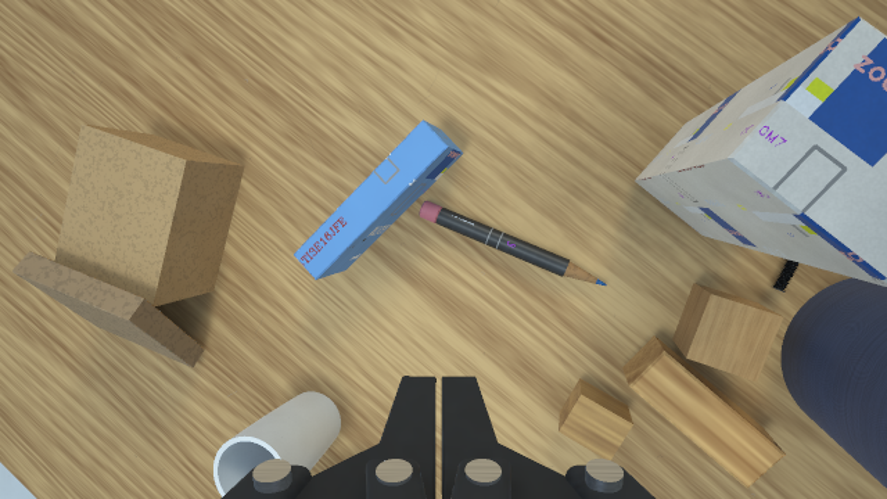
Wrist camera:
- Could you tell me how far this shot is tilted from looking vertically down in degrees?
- 14°
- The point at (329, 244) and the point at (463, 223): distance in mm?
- 82 mm
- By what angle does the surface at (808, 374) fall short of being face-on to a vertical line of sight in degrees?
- 89°
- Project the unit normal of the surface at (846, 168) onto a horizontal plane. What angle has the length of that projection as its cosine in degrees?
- 90°
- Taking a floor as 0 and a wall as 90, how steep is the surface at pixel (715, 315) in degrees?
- 0°
